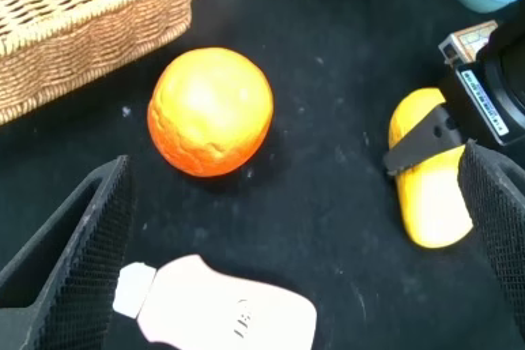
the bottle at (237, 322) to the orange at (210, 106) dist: 11.6 centimetres
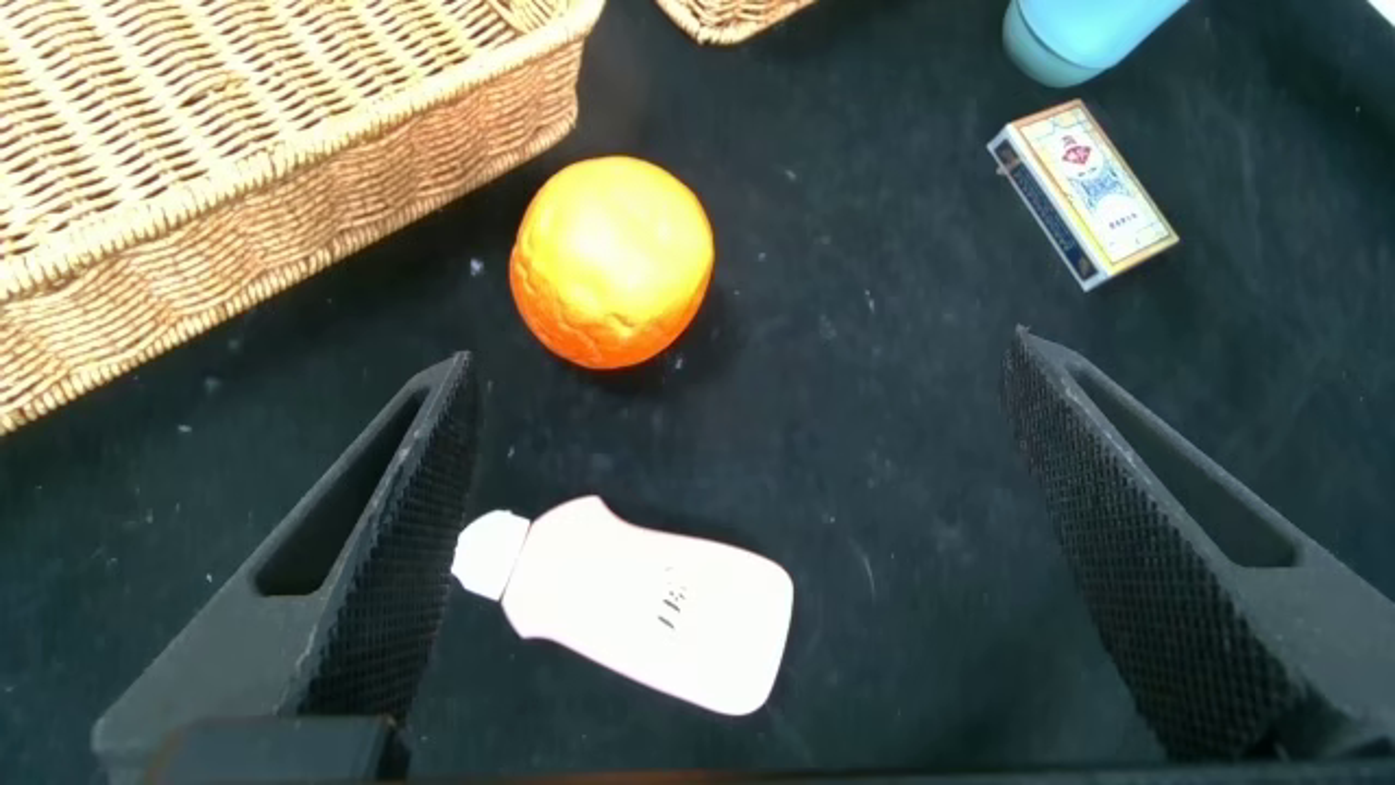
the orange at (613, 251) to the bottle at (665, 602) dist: 11.6 centimetres
